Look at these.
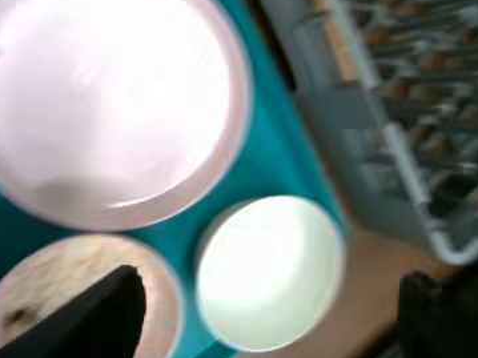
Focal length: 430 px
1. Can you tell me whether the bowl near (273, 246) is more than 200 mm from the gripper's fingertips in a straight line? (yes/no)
yes
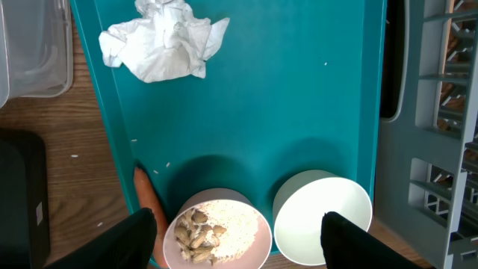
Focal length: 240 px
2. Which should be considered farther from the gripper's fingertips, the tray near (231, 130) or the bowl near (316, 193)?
the bowl
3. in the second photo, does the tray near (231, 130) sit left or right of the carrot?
right
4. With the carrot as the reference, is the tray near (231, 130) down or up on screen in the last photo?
up
